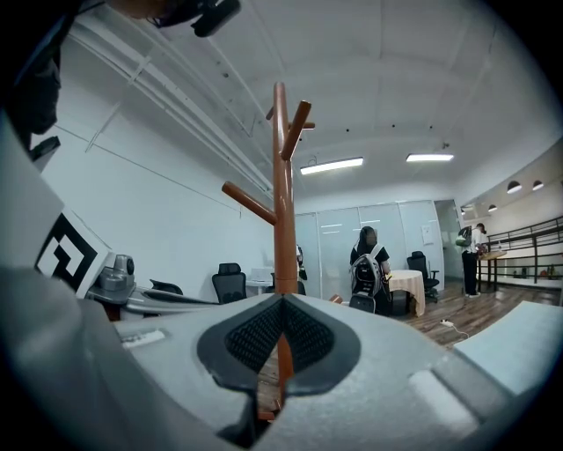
* **more remote of the point at (190, 133) and the point at (332, 233):** The point at (332, 233)
* **the point at (258, 242) z-depth:** 2.93 m
* **the point at (266, 271) observed depth:** 2.36 m
* **the point at (223, 202) depth estimate:** 2.14 m
* **deeper object, the point at (255, 180) vs the point at (267, 169):** The point at (267, 169)
